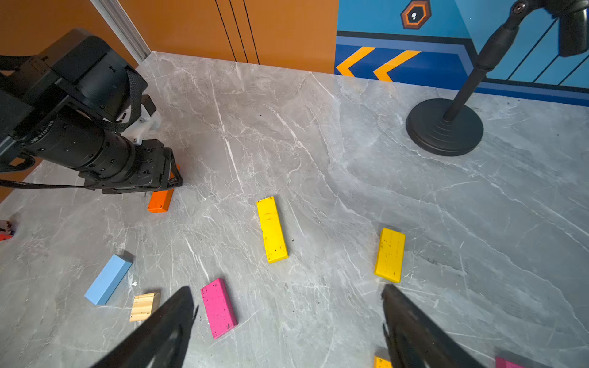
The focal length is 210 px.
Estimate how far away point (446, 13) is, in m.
0.34
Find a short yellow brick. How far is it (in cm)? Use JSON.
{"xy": [391, 247], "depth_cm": 27.6}
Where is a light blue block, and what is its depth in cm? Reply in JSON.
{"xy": [99, 293], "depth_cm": 29.8}
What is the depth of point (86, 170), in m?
0.24
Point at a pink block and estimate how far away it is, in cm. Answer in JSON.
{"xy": [217, 304], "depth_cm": 27.1}
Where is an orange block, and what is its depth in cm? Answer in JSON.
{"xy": [160, 200], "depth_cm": 36.0}
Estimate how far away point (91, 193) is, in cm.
40.7
